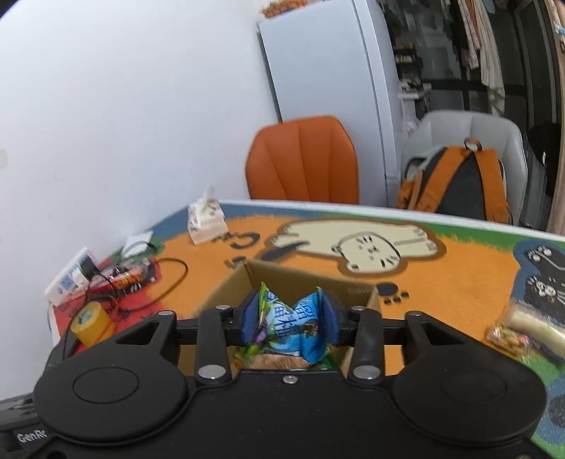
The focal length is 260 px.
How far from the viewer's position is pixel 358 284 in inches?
9.23

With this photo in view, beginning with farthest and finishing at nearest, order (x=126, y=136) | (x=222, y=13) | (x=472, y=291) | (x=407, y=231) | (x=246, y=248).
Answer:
(x=222, y=13), (x=126, y=136), (x=246, y=248), (x=407, y=231), (x=472, y=291)

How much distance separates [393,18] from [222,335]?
2490 mm

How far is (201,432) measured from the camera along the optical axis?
37 mm

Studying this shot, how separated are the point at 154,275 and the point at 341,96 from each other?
38.63 inches

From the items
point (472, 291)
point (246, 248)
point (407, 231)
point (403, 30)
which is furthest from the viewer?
point (403, 30)

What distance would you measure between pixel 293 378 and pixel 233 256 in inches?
18.75

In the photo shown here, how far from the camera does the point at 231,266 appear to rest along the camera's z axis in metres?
0.490

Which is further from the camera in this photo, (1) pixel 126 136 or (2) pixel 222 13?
(2) pixel 222 13

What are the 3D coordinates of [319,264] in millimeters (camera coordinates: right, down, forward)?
(49, 54, 439)

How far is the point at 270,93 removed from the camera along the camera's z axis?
1166 millimetres

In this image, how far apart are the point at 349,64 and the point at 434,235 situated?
0.849 metres

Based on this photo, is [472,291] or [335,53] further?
[335,53]

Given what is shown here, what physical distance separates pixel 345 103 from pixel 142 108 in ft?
2.633

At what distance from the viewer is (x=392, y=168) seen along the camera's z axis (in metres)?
1.074

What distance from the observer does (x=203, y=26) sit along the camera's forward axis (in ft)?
2.581

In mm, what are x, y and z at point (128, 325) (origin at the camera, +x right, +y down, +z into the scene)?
(-290, 167, 389)

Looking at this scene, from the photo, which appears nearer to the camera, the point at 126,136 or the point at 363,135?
the point at 126,136

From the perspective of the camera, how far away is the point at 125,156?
27.28 inches

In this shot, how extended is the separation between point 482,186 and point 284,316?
742 millimetres

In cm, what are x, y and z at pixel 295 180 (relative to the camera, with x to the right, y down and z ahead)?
(2.5, -23.0, 114.7)

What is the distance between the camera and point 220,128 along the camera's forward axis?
0.979 m

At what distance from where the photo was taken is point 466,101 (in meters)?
2.239
